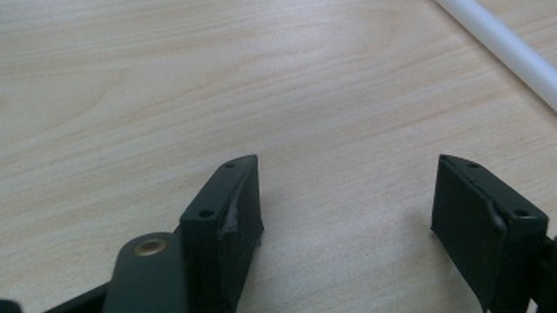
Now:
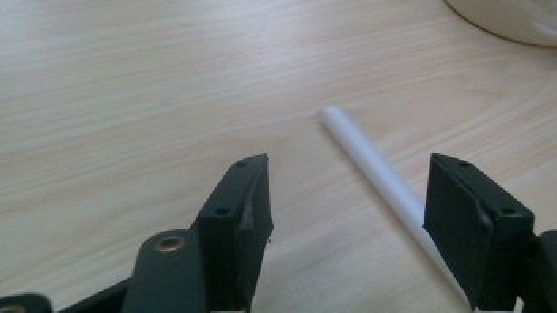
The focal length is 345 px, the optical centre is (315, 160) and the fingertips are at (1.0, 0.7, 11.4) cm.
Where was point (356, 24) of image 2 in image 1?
out of view
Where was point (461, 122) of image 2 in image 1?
out of view
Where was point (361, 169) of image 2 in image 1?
[479, 40]
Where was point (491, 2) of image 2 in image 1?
out of view
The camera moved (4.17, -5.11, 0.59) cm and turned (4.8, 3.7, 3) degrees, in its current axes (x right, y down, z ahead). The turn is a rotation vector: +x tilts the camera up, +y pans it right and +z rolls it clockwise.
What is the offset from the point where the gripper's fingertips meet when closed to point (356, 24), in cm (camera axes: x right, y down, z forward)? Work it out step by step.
In image 1: out of view, so can't triangulate
Estimated depth ≈ 24.1 cm
Right of the camera = (x - centre x) * depth / focal length = (356 - 315) * 24.1 / 345 = 2.9 cm
Down from the camera = (y - centre y) * depth / focal length = (24 - 160) * 24.1 / 345 = -9.5 cm
From the fingertips = (right, down, depth) - fingertips = (2.9, -9.5, 24.1) - (1.0, 0.7, 11.4) = (1.9, -10.2, 12.7) cm
Would the fingertips close on that exact spot? no
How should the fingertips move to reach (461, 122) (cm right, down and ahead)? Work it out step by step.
In image 1: out of view, so can't triangulate
Estimated depth ≈ 19.2 cm
Right of the camera = (x - centre x) * depth / focal length = (461 - 315) * 19.2 / 345 = 8.1 cm
Down from the camera = (y - centre y) * depth / focal length = (122 - 160) * 19.2 / 345 = -2.1 cm
From the fingertips = (right, down, depth) - fingertips = (8.1, -2.1, 19.2) - (1.0, 0.7, 11.4) = (7.1, -2.8, 7.8) cm
Would the fingertips close on that exact spot? no
